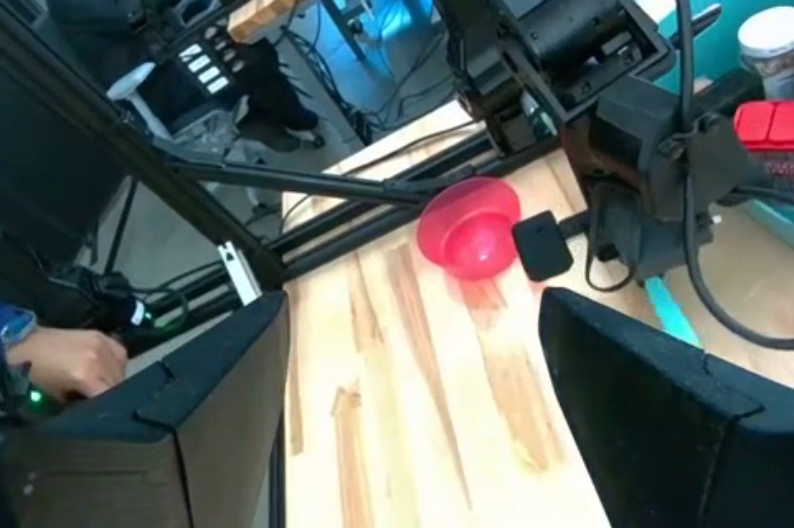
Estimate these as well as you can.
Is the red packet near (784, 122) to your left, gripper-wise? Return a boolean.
False
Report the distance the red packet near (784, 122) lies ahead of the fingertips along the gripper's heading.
I'd say 0.319m.
